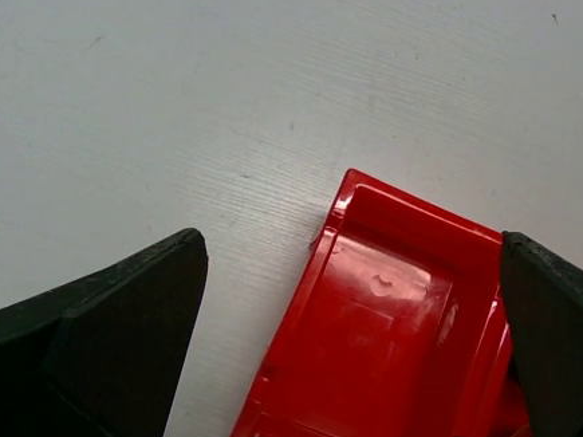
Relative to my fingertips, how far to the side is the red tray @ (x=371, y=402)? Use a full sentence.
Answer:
The left/right displacement of the red tray relative to the tool tip is 0.3 inches right.
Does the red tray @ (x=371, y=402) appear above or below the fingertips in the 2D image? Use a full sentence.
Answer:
In the 2D image, the red tray @ (x=371, y=402) is below the fingertips.
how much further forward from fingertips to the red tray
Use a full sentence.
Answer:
Looking down the gripper's axis, the fingertips are behind the red tray by 1.1 inches.
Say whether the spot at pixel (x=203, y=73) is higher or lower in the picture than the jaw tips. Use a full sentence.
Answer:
In the picture, the spot at pixel (x=203, y=73) appears higher than the jaw tips.
